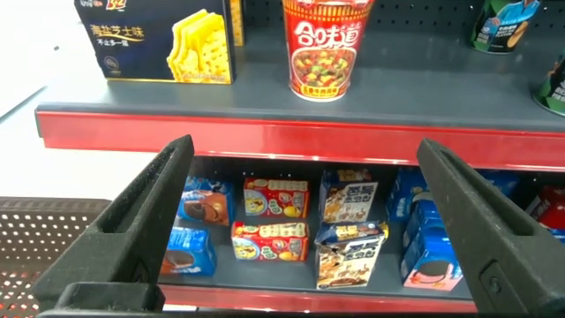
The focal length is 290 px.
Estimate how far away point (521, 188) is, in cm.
70.2
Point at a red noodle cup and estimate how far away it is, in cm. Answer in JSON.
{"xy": [324, 22], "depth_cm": 26.0}
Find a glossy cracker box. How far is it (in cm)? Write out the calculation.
Pixel: (161, 41)
Edges: (91, 41), (233, 41)
Apparent size = 233 - 91 = 142 px
True size ≈ 15.8 cm
Distance from the camera = focal length * true size / apparent size = 290 * 15.8 / 142 = 32.3 cm
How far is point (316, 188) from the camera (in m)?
0.707
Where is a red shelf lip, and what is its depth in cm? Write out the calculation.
Pixel: (226, 137)
Edges: (299, 159), (301, 121)
Apparent size = sqrt((301 - 299)^2 + (159 - 121)^2) = 38 px
True size ≈ 4.0 cm
Distance from the camera = focal length * true size / apparent size = 290 * 4.0 / 38 = 30.5 cm
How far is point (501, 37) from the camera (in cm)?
42.4
